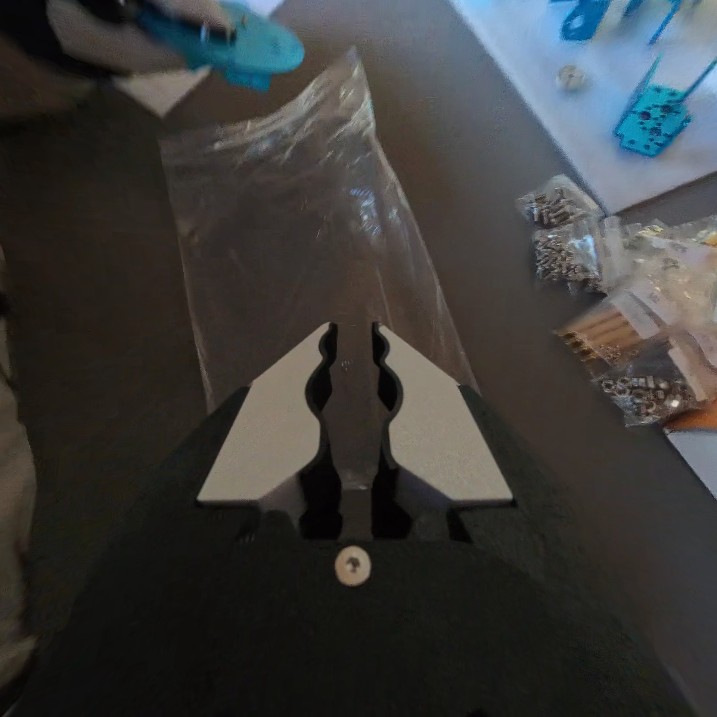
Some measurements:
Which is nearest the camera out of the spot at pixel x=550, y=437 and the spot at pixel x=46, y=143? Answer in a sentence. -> Depth-wise, of the spot at pixel x=550, y=437 and the spot at pixel x=46, y=143, the nearer is the spot at pixel x=550, y=437.
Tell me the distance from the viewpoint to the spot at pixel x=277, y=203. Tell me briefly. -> The spot at pixel x=277, y=203 sits 9.2 in from the camera.
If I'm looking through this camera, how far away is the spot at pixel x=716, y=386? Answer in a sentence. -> Judging by eye, the spot at pixel x=716, y=386 is 6.7 in from the camera.
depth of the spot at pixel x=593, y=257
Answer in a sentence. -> From the lens, the spot at pixel x=593, y=257 is about 7.6 in away.
